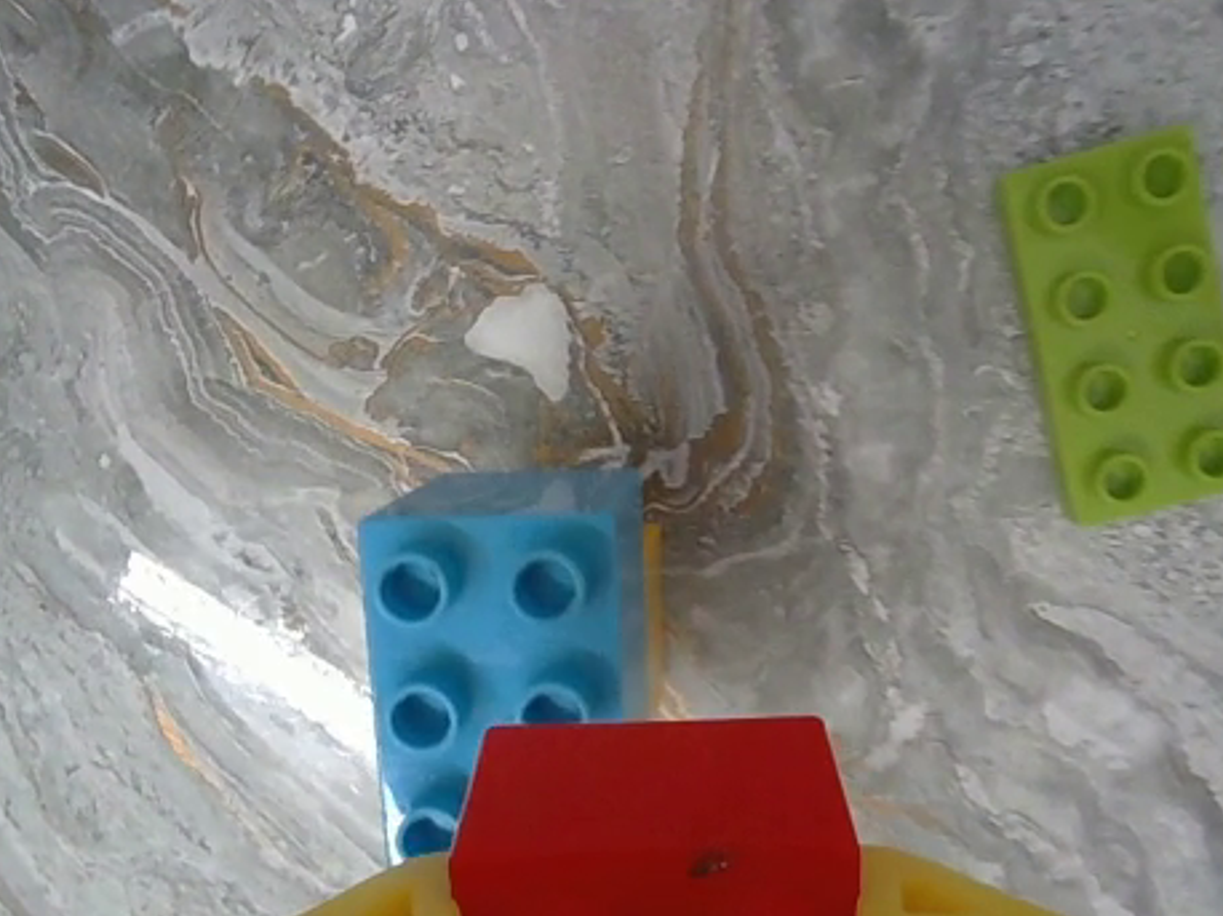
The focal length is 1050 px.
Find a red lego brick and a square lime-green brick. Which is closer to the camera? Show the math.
Red lego brick: at (652, 874), depth ≈ 8.0 cm
Square lime-green brick: at (1114, 263), depth ≈ 17.7 cm
Comparison: 8.0 < 17.7
Closer to the camera: red lego brick
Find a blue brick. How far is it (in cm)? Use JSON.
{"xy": [503, 580], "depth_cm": 13.1}
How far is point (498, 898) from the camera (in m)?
0.081
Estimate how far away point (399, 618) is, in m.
0.129
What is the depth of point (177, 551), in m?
0.210
